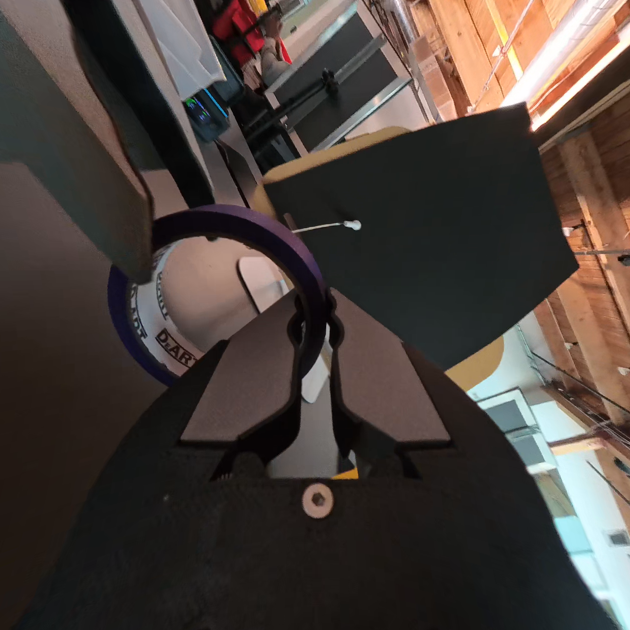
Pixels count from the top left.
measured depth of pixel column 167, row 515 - 48 millimetres.
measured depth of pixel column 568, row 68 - 2468 millimetres.
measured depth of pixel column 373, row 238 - 316 millimetres.
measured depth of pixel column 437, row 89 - 4479 millimetres.
